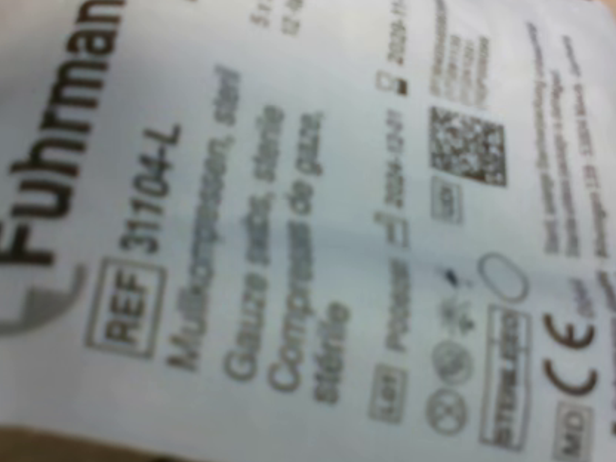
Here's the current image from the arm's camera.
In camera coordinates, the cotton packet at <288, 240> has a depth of 84 millimetres.
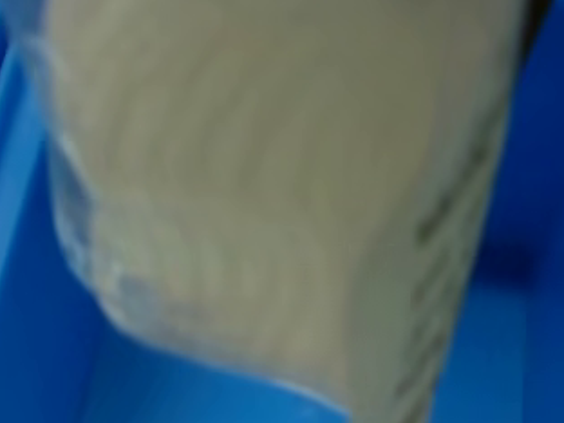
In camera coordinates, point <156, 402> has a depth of 334 millimetres.
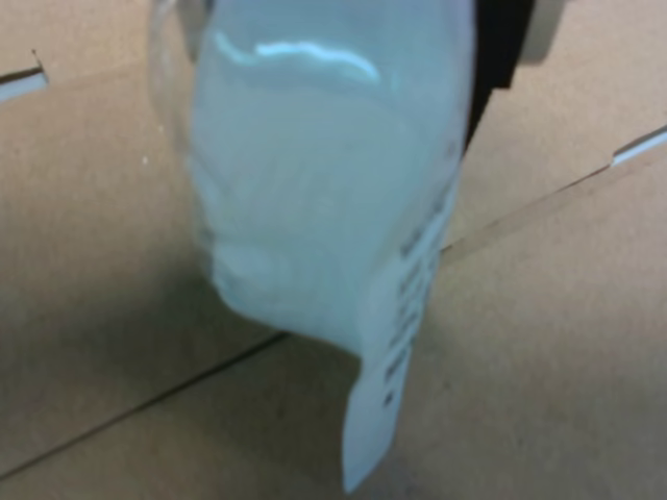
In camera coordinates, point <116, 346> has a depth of 100 millimetres.
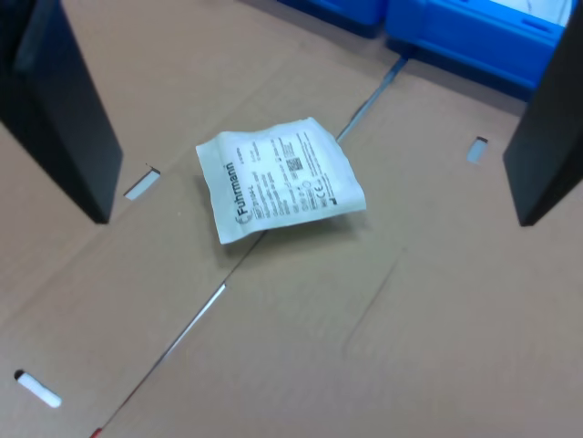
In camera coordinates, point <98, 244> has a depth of 314 millimetres.
